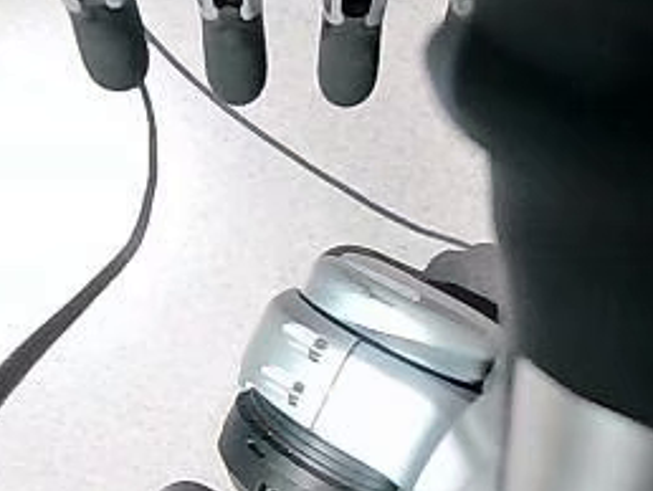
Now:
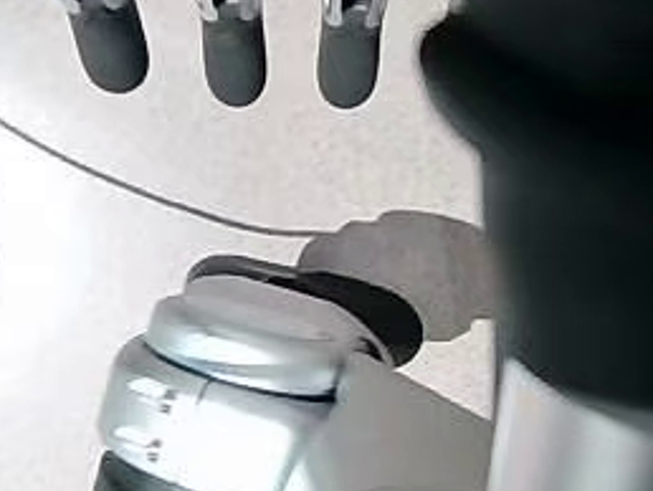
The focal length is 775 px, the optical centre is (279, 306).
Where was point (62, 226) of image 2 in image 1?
[216, 182]
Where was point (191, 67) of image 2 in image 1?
hidden
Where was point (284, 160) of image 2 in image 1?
[448, 158]
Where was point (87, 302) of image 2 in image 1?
[224, 260]
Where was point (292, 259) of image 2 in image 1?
[434, 259]
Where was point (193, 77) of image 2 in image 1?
hidden
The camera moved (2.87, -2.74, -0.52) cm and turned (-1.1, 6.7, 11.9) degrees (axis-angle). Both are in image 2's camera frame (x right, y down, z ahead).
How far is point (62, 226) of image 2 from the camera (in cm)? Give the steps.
In image 1: (216, 182)
Lens distortion: small
With the camera's turn undone = (216, 182) rotated by (1.1, -6.7, -11.9) degrees = (97, 190)
Parallax in y = 190 - 226 = -36 px
Pixels from centre = 190 - 306 = -116 px
Depth = (focal length * move down - pixels from centre * move ahead) / parallax = (775 * (-2.74) - (-116) * (-0.52)) / (-36) = (-2123.5 - 60.32) / (-36) = -2183.82 / (-36) = 60.7 cm
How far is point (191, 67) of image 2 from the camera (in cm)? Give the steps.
In image 1: hidden, so can't triangulate
Estimated depth ≈ 60.4 cm
